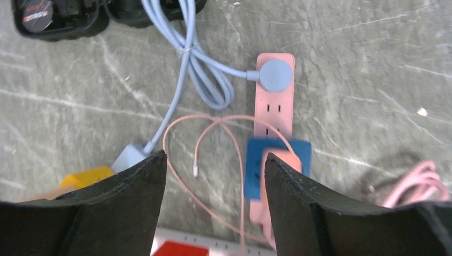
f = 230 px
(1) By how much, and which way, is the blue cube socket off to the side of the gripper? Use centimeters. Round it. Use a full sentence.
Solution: I need to move sideways to line up with the blue cube socket, and the move is 4 cm right.
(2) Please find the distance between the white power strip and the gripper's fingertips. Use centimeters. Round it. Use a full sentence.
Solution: From the end effector fingertips to the white power strip it is 23 cm.
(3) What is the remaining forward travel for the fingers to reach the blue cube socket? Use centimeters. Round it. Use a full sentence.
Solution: To be level with the blue cube socket, the gripper must still advance 6 cm.
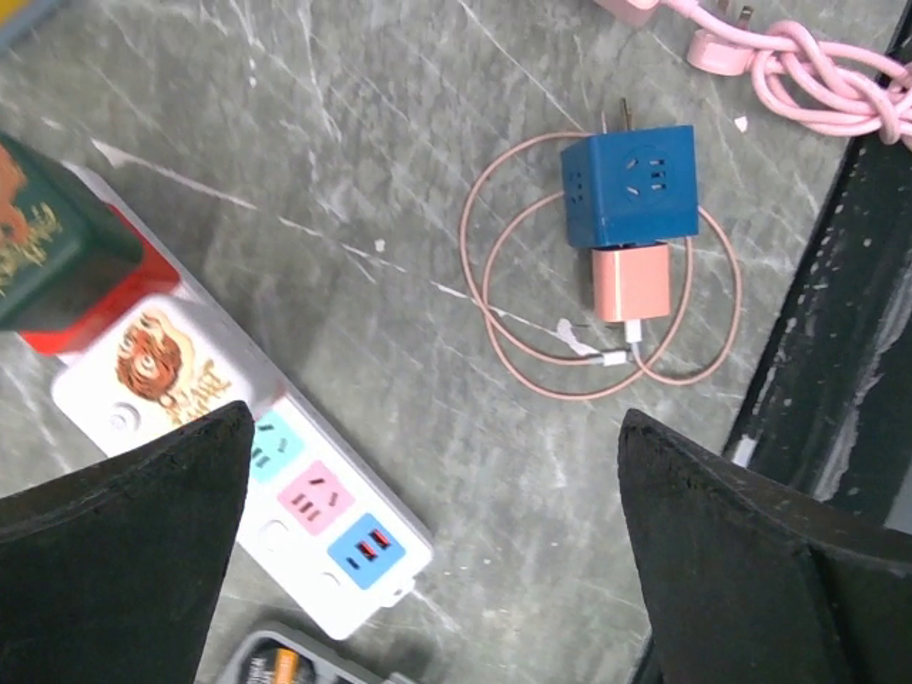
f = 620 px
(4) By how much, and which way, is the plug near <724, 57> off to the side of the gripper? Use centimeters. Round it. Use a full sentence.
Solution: I need to move sideways to line up with the plug near <724, 57>, and the move is 16 cm right.
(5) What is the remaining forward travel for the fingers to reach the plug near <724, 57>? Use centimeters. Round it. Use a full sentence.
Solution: To be level with the plug near <724, 57>, the gripper must still advance 28 cm.
